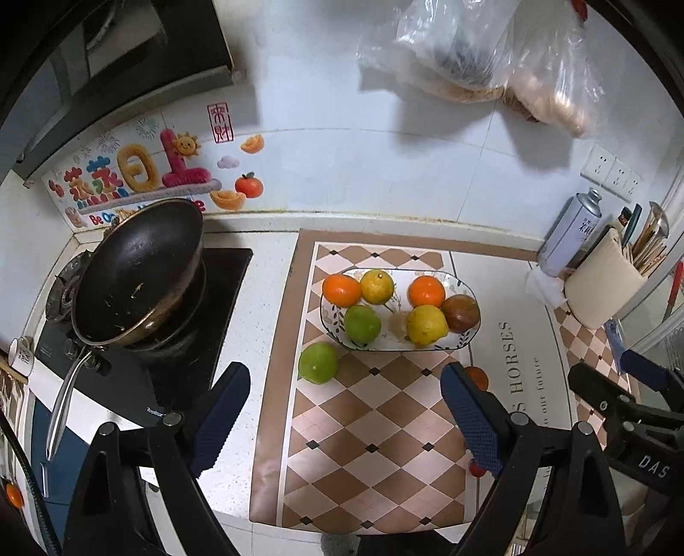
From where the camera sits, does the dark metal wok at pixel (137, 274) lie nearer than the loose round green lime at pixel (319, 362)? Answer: no
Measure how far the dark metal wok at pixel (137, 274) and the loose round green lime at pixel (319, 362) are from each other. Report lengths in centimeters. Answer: It's about 41.5 centimeters.
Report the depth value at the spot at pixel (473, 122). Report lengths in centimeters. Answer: Somewhere near 34.0 centimeters.
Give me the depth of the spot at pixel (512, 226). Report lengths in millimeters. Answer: The spot at pixel (512, 226) sits about 518 millimeters away.
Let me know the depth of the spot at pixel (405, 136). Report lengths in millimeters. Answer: Close to 385 millimeters.
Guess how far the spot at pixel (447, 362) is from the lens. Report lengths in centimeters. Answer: Looks like 39.9 centimeters.
